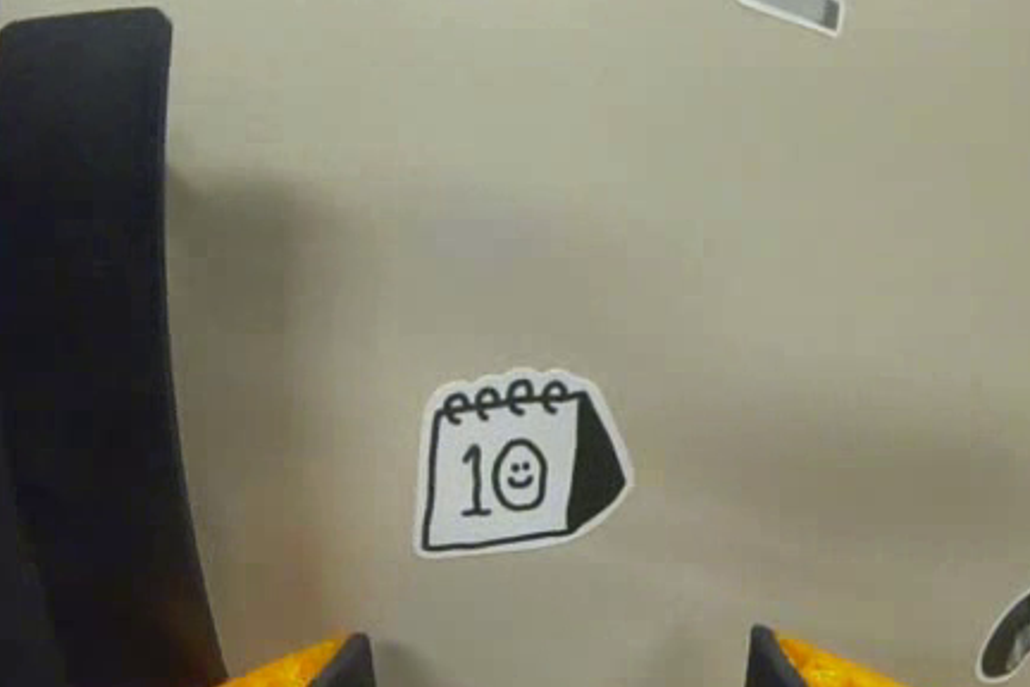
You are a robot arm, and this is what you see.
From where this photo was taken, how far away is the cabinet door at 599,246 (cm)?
15.7 cm

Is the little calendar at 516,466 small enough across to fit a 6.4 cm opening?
yes

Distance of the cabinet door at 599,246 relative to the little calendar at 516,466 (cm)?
5.5 cm

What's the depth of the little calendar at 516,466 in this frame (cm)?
15.9 cm

